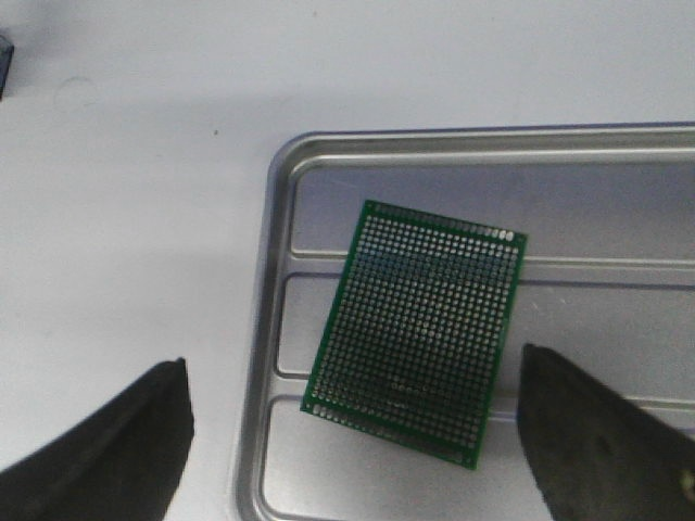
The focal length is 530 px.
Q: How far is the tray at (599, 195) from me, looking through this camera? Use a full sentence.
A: The image puts the tray at (599, 195) at a depth of 19.4 cm.
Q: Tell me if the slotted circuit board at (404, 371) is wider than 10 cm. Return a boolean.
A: False
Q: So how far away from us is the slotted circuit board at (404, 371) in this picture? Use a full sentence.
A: The slotted circuit board at (404, 371) is at a depth of 18.4 cm.
